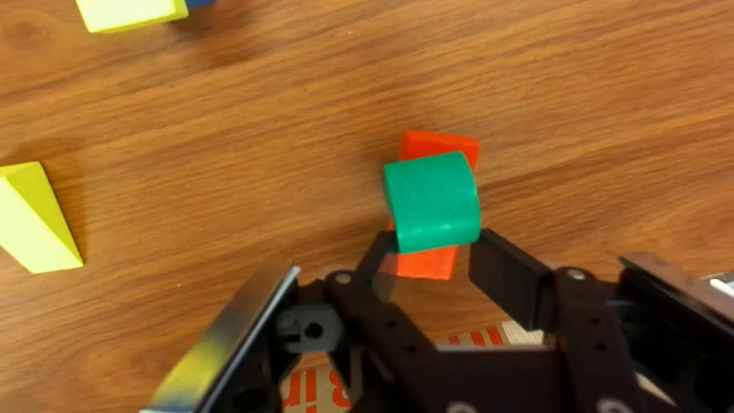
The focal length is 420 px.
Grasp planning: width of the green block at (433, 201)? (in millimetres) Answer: About 31 mm across.
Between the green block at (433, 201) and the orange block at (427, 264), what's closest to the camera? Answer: The green block is in front.
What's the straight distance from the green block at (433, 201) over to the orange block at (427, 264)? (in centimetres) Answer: I'd say 4.3 cm.
